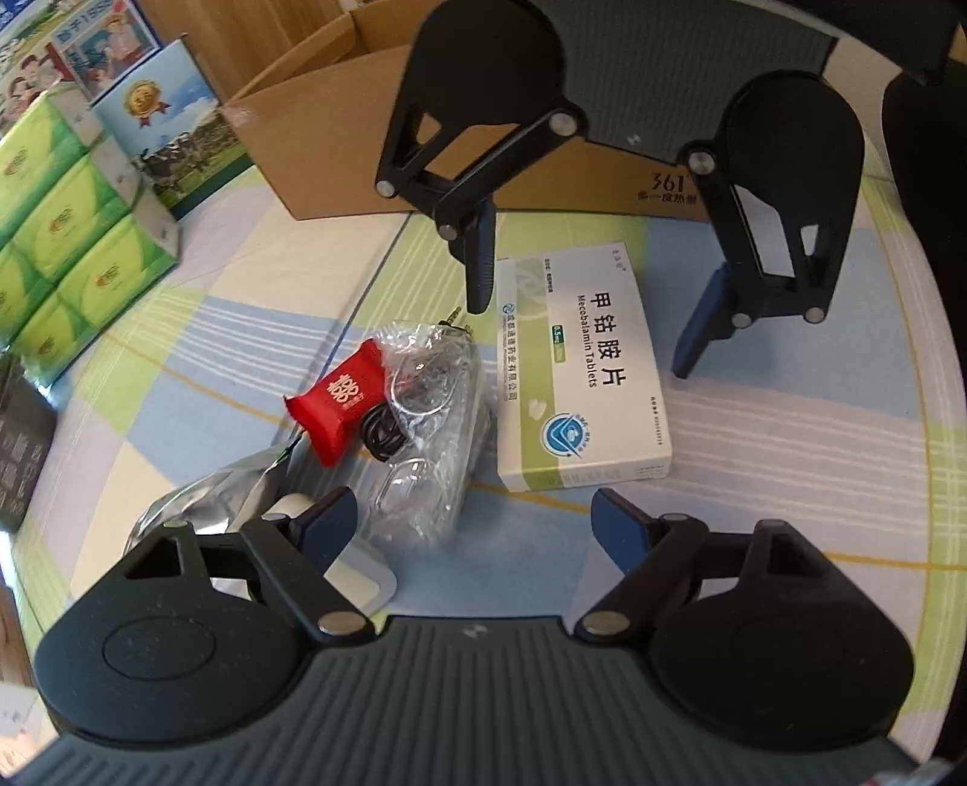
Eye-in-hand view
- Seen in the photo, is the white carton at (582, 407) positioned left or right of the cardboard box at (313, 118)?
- Right
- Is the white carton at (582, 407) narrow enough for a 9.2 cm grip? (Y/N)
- Y
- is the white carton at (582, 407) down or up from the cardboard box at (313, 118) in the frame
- Down
